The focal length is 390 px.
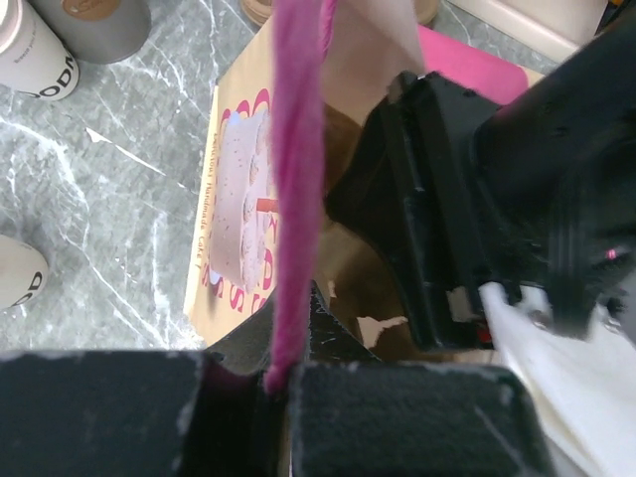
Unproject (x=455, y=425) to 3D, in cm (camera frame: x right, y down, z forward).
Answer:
(1.1, 1.5, 3.1)

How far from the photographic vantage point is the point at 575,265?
0.354 feet

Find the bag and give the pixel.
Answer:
[239, 230]

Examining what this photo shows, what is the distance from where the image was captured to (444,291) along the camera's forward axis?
12.2 centimetres

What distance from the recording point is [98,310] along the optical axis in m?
0.394

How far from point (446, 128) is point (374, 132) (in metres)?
0.049

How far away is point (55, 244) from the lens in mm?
397

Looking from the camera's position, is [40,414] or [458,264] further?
[458,264]

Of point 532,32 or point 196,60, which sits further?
point 532,32

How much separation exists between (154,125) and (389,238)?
0.362m

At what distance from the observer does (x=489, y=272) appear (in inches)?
4.16

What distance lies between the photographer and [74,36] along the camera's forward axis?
0.383 metres

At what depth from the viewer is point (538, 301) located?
0.106m

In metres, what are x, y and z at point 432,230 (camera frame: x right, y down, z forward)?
(0.039, -0.004, 0.130)

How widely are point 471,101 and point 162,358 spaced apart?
0.136 metres

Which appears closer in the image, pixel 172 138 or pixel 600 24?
pixel 172 138

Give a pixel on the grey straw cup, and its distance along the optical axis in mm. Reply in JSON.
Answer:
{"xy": [94, 16], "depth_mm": 363}

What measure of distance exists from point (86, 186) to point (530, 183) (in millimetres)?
429

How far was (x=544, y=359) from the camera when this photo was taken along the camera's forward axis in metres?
0.098
